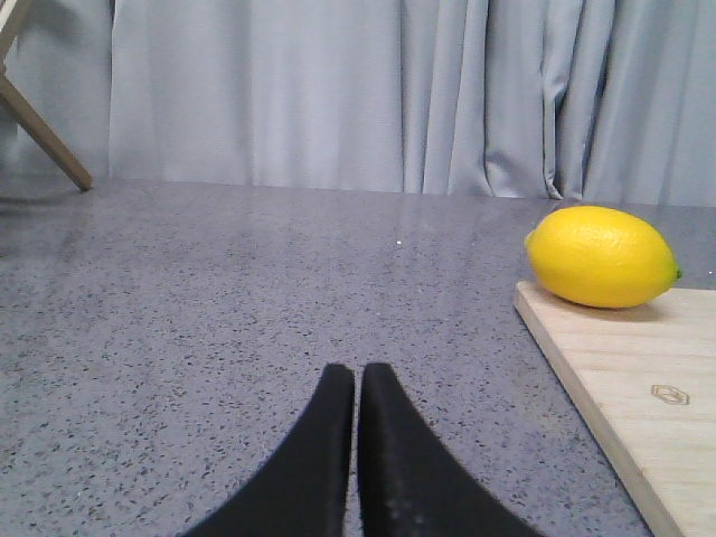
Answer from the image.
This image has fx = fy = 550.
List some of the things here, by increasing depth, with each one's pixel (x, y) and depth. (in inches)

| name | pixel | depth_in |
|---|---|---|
| wooden cutting board | [642, 379] | 11.2 |
| yellow lemon | [597, 256] | 13.1 |
| gray curtain | [605, 101] | 26.6 |

